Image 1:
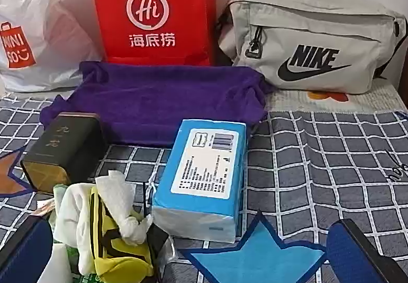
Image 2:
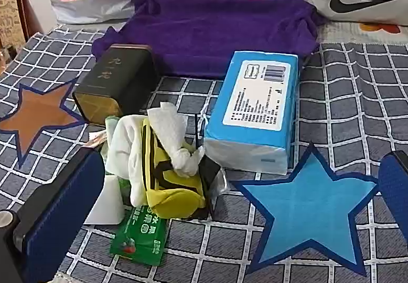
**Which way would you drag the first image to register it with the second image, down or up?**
up

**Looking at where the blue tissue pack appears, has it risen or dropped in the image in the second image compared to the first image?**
risen

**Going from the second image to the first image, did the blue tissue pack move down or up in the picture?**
down

